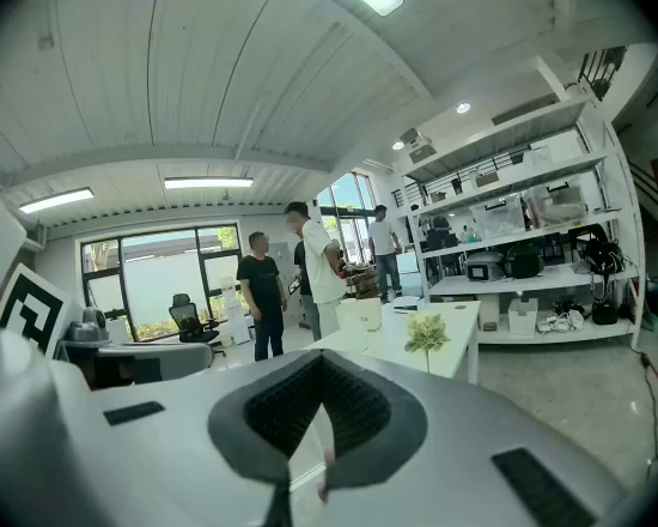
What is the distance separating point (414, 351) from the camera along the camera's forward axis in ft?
1.76

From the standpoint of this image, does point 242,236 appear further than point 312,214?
No

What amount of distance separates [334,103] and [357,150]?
0.93m

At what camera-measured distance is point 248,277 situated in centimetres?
170.9

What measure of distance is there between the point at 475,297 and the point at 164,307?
189.45 inches

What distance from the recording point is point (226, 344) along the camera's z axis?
3013mm

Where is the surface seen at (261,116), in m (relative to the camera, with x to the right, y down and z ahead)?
(-0.717, -1.587, 1.557)

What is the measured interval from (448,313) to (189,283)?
4184mm

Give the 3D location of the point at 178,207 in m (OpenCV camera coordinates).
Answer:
(-2.932, -1.096, 2.824)

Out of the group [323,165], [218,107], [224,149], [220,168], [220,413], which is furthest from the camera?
[323,165]

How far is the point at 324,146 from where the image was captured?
95.05 inches

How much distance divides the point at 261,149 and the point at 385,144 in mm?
1689

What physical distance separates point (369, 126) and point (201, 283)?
4131mm

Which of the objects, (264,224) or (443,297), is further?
(264,224)

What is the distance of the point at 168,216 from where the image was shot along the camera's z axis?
8.859 feet

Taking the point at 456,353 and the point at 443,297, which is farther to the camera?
the point at 443,297

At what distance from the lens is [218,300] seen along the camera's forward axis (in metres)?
3.45

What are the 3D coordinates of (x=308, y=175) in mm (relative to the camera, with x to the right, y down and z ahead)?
(-385, -1651, 3173)

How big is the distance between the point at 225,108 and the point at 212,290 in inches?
130.75

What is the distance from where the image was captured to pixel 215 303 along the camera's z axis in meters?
3.41

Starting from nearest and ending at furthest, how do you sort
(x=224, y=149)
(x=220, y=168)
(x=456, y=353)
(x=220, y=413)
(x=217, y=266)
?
1. (x=220, y=413)
2. (x=456, y=353)
3. (x=224, y=149)
4. (x=220, y=168)
5. (x=217, y=266)

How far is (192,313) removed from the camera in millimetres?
2605

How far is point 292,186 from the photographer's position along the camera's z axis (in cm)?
345.7
